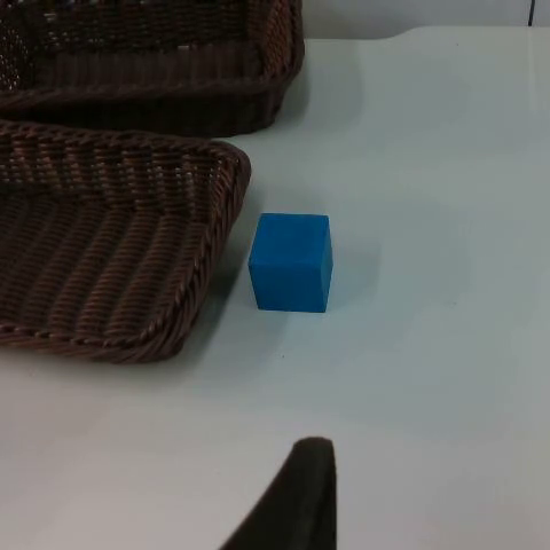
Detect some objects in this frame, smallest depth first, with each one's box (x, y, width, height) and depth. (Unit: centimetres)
1. blue cube: [249, 213, 83, 100]; 46.2 cm
2. brown wicker basket: [0, 121, 250, 241]; 52.9 cm
3. brown wicker basket: [0, 0, 304, 136]; 66.6 cm

